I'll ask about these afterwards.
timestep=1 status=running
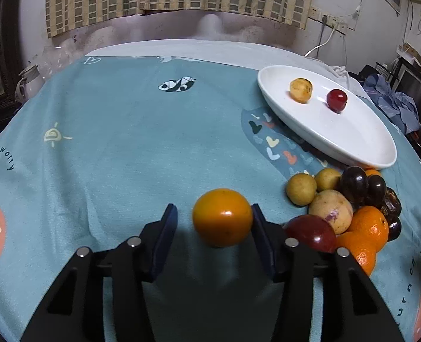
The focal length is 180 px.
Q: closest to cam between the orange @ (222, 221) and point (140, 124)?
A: I'd say the orange @ (222, 221).
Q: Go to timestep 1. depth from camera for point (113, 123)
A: The camera is 7.1 inches from point (113, 123).
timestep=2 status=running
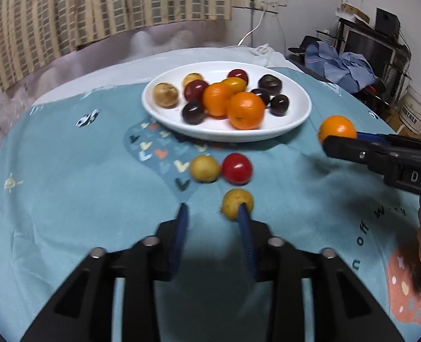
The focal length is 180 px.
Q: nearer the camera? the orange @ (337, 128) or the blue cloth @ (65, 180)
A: The orange, by the look of it.
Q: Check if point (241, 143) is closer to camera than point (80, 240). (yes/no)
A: No
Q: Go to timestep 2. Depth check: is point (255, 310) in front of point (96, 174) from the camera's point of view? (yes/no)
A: Yes
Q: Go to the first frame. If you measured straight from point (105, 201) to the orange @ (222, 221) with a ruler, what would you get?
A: My estimate is 3.7 inches.
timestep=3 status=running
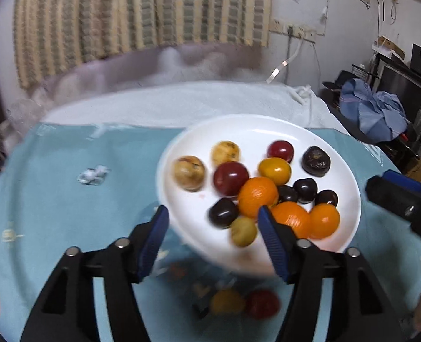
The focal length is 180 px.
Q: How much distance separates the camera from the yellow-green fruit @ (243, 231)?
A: Maybe 6.0 inches.
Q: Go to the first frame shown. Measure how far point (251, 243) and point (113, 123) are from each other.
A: ~7.3 inches
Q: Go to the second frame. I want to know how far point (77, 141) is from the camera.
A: 8.5 inches.
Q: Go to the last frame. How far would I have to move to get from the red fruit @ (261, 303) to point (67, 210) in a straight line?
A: It's about 9.8 inches.
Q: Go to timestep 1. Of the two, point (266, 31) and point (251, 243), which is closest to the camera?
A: Point (251, 243) is nearer the lens.
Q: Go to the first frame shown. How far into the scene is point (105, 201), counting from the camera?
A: The depth is 4.9 inches.
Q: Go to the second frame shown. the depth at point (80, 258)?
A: Depth: 4.6 inches.
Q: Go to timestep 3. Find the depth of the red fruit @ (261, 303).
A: It's roughly 4.4 inches from the lens.
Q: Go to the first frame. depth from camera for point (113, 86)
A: Close to 9.1 inches.
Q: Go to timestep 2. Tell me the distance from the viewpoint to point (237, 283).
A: Close to 4.5 inches.
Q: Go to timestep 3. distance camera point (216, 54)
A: Around 32.0 inches.
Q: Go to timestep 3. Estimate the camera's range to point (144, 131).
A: Its depth is about 12.3 inches.
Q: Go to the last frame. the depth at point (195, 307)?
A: Its depth is about 4.9 inches.
